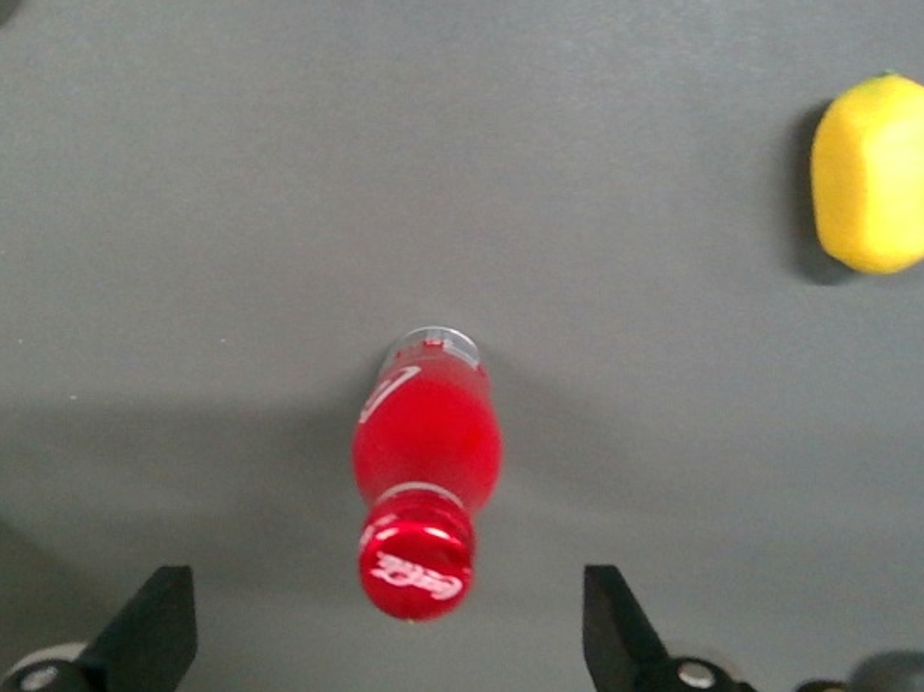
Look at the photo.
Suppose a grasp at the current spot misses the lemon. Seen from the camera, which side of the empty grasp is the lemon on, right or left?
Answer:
right
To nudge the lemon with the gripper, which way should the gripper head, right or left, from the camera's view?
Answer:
right
